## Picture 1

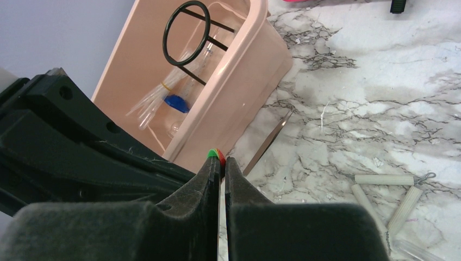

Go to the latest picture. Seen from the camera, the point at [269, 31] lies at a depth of 23.5cm.
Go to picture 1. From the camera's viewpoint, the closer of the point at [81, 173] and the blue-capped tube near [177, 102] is the point at [81, 173].
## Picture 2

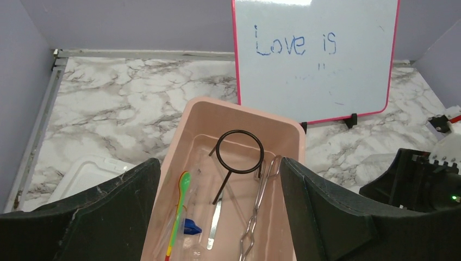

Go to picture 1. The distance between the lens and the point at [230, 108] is 28.4cm.
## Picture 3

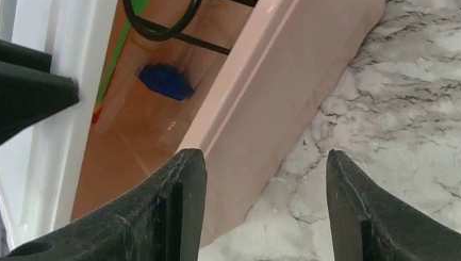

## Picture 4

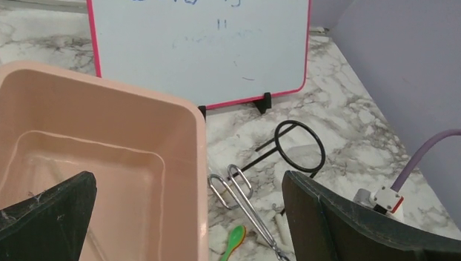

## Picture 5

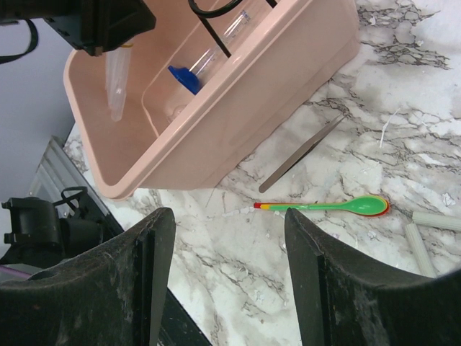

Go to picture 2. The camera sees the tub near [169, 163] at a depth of 34.2cm.
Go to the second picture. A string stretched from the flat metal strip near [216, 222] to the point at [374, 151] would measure 44.6cm.
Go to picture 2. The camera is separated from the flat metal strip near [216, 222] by 44.5cm.
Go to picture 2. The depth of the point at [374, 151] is 60.3cm.
